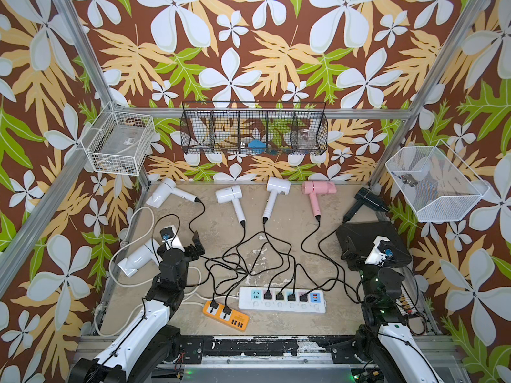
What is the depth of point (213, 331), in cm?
80.5
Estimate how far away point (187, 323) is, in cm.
81.5
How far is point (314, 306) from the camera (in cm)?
82.2
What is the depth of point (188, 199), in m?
1.146
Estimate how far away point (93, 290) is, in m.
0.857
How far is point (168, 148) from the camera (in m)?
1.107
